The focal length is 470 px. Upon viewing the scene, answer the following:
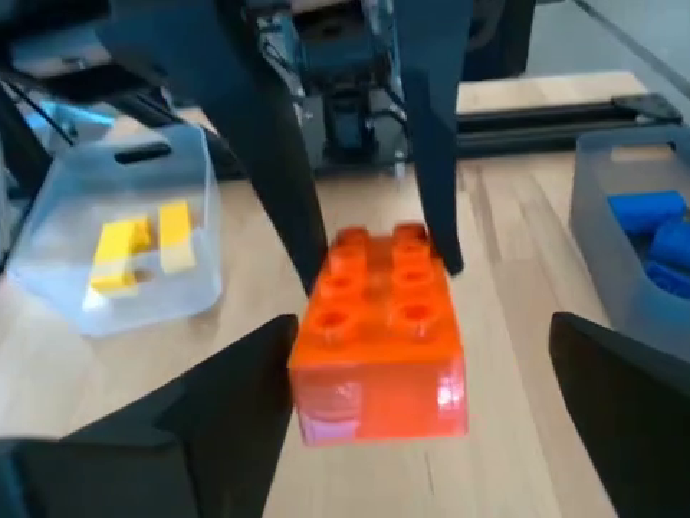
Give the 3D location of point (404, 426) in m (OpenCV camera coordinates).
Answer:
(0.012, 0.033, 0.091)

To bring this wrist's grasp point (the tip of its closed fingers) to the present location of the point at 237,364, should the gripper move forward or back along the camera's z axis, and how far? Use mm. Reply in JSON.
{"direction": "back", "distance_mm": 30}

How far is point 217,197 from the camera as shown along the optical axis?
517 mm

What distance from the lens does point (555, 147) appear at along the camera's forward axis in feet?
1.688

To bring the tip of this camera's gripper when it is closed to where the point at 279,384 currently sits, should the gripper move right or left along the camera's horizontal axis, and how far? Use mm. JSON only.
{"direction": "left", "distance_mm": 33}

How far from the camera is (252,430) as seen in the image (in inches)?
3.07

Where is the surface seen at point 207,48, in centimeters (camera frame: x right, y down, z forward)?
(-3.3, -5.2, 11.6)

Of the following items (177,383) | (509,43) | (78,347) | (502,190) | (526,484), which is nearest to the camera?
(177,383)

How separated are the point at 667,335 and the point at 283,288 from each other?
11.86 inches

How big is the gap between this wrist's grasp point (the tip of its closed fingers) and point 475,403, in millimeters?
237

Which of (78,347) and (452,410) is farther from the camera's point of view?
(78,347)

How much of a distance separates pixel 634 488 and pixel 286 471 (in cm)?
26.6

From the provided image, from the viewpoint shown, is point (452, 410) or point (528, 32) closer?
point (452, 410)

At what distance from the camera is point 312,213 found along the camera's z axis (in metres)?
0.130

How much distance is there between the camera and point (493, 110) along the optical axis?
1.889ft

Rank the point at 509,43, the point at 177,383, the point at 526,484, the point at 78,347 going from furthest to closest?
the point at 509,43 > the point at 78,347 > the point at 526,484 > the point at 177,383

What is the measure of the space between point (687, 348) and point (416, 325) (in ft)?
0.988

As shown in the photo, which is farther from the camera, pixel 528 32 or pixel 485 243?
pixel 528 32

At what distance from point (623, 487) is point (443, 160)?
8.0 cm

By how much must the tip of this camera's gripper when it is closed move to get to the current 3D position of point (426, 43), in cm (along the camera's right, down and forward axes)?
(-0.1, -7.0, 0.3)

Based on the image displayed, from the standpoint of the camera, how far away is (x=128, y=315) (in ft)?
1.348

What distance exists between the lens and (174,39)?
0.383 ft

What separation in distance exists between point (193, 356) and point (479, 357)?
0.738 ft

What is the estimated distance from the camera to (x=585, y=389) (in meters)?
0.087

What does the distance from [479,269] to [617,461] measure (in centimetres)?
33.6

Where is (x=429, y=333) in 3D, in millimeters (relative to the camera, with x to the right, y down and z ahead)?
(17, 15, 93)

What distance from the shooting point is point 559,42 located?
110.43 inches
